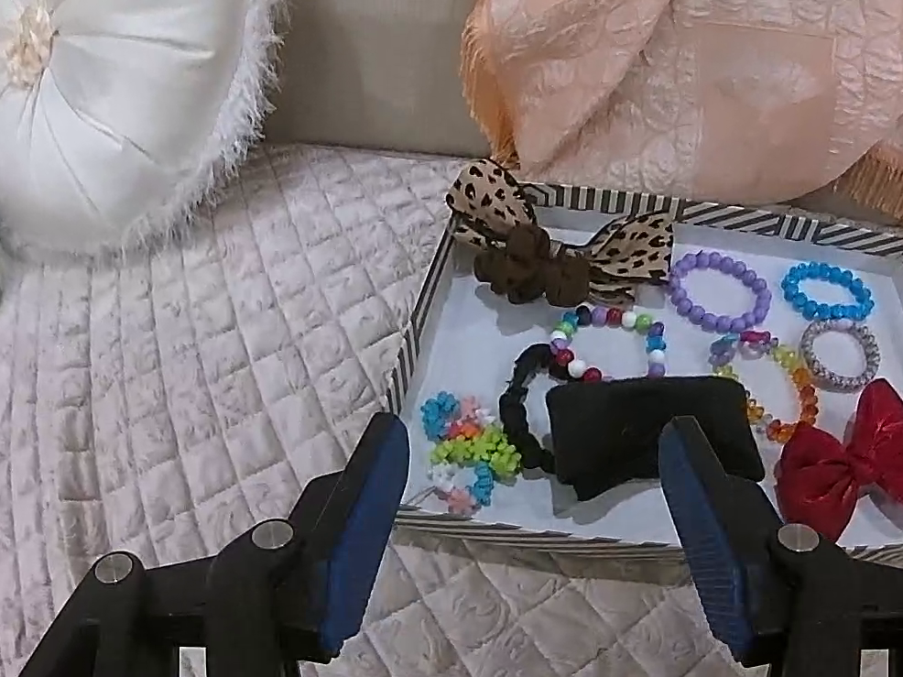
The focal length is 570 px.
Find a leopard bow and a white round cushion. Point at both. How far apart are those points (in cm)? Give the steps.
Leopard bow: at (495, 219), depth ≈ 34.0 cm
White round cushion: at (124, 12), depth ≈ 28.6 cm
Gap in the image plane ≈ 30.9 cm
Depth gap = 34.0 − 28.6 = 5.4 cm
Total distance = √(gap in the image plane² + depth gap²) = √(30.9² + 5.4²) = 31.4 cm
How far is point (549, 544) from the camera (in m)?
0.230
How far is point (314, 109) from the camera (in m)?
0.486
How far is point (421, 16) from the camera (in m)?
0.412
